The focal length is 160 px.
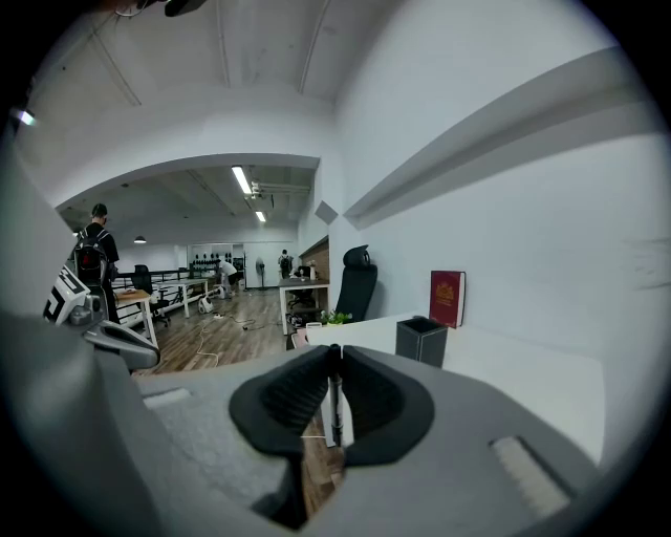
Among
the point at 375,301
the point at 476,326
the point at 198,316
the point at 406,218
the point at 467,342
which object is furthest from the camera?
the point at 198,316

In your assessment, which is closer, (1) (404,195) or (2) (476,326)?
(2) (476,326)

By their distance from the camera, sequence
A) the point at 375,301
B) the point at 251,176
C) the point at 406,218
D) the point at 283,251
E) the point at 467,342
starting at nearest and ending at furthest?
1. the point at 467,342
2. the point at 406,218
3. the point at 375,301
4. the point at 251,176
5. the point at 283,251

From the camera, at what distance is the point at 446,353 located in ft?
1.194

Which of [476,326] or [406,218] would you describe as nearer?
[476,326]

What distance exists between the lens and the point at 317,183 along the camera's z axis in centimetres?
163.5

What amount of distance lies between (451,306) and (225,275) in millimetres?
5928

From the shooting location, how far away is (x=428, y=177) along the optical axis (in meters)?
0.675

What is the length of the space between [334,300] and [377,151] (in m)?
1.420

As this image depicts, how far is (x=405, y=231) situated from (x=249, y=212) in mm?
5694

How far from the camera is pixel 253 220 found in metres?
5.093

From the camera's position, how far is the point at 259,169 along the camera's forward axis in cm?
307.6

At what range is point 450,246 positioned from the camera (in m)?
0.601

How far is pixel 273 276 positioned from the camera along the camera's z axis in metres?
5.297

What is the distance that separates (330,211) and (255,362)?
5.029 feet

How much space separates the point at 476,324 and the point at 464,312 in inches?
2.72

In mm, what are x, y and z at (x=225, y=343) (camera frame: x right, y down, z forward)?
(-1527, 1053, 1802)

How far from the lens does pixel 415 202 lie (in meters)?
0.777

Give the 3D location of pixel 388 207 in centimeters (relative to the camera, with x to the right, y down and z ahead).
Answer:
(35.4, -41.1, 101.6)

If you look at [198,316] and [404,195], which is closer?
[404,195]

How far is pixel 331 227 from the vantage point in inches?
66.96

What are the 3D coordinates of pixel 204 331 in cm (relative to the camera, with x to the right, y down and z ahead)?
(-216.9, 106.7, 205.9)

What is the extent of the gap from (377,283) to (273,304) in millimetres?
3537
